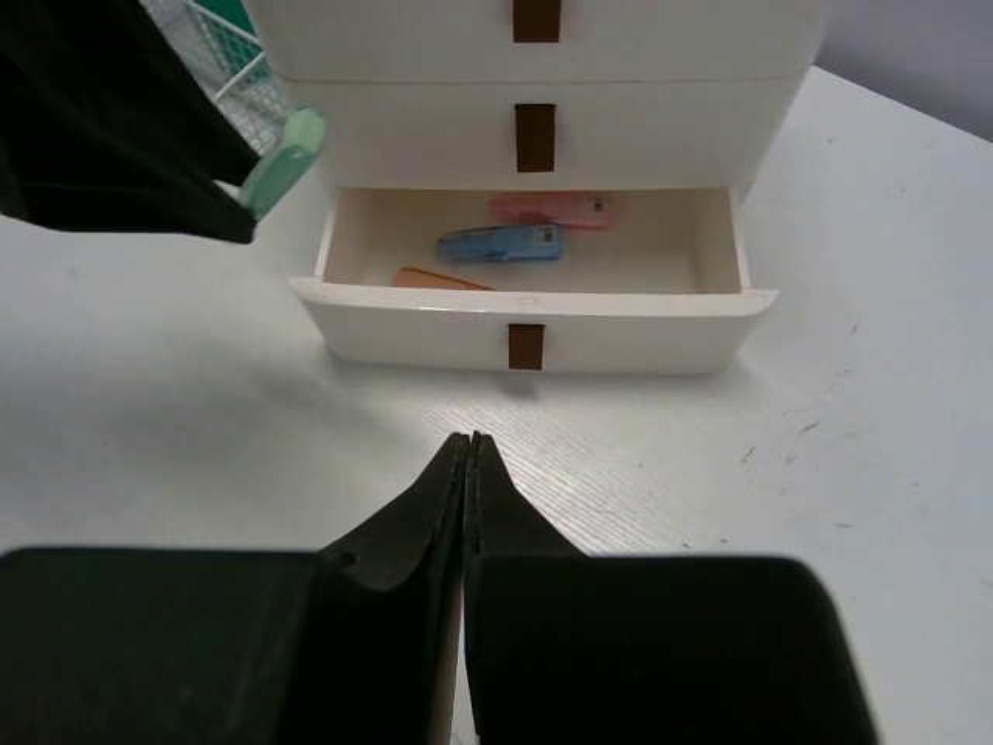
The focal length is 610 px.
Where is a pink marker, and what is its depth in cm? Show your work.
Position in the image: (581, 210)
Endpoints: (492, 211), (610, 211)
Apparent size = 610 − 492 = 118 px
Real size ≈ 8.2 cm
Distance from the camera = focal length × real size ÷ apparent size = 610 × 8.2 ÷ 118 = 42.4 cm
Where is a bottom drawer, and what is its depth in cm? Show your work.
Position in the image: (577, 303)
Endpoints: (292, 281), (748, 281)
Apparent size = 748 − 292 = 456 px
Real size ≈ 25.1 cm
Distance from the camera = focal length × real size ÷ apparent size = 610 × 25.1 ÷ 456 = 33.6 cm
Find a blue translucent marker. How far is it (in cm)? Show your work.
Position in the image: (515, 241)
Endpoints: (439, 247), (563, 241)
Apparent size = √((563 − 439)² + (247 − 241)²) = 124 px
Real size ≈ 8.4 cm
Distance from the camera = focal length × real size ÷ apparent size = 610 × 8.4 ÷ 124 = 41.3 cm
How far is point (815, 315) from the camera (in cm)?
40.2
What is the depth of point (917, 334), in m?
0.393
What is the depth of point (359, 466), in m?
0.372
